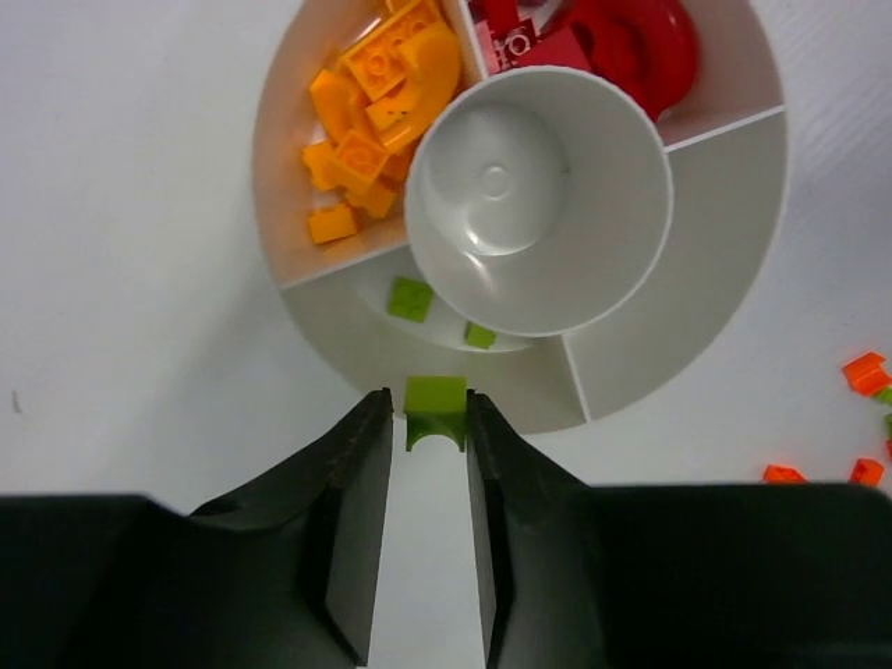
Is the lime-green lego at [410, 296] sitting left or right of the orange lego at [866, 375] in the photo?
Left
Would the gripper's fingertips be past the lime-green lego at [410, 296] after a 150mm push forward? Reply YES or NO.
YES
